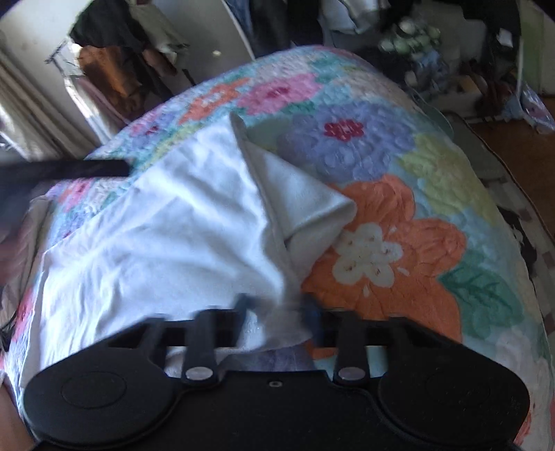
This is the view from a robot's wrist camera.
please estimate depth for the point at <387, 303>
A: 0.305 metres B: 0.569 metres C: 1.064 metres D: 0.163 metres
D: 0.163 metres
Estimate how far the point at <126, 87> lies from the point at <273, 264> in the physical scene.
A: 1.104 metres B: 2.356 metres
A: 1.104 metres
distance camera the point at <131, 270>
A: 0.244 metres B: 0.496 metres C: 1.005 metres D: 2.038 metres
A: 0.244 metres
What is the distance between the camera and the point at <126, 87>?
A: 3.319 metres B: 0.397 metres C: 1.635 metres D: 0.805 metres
D: 0.805 metres
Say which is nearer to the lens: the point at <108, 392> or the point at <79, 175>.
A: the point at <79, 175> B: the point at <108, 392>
B: the point at <108, 392>
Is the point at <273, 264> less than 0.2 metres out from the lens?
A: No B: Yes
B: Yes
